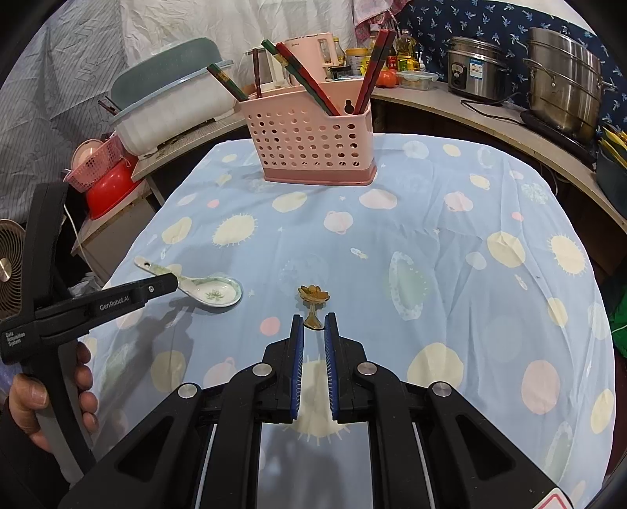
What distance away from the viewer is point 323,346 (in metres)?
0.19

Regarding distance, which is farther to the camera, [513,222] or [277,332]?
[513,222]

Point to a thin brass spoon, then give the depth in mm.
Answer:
(312,294), 222 mm

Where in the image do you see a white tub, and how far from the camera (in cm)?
(169, 105), 48.2 cm

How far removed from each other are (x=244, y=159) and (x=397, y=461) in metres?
0.53

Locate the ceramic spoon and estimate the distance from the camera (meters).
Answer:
(218, 292), 0.244 meters

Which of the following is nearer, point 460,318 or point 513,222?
point 460,318

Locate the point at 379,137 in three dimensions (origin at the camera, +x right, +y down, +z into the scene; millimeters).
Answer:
(119, -232, 395)

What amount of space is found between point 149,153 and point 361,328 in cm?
75.7

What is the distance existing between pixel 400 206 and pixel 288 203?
151 mm

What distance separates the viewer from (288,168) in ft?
1.18

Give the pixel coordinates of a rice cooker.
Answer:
(475, 70)

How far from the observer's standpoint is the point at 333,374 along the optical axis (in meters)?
0.08

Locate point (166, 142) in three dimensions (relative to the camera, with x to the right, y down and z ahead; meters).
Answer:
(-0.456, -0.372, 0.575)

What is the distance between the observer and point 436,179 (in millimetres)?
313

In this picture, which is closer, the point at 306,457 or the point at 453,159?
the point at 306,457

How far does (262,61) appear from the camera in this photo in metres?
0.65

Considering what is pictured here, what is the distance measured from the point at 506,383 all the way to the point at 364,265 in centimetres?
17.6

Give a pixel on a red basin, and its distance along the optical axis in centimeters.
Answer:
(114, 192), 56.6 centimeters

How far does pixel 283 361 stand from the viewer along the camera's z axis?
0.283ft

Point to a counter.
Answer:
[472, 116]

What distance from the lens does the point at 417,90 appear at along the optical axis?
2.294ft

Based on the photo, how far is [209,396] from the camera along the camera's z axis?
0.07m
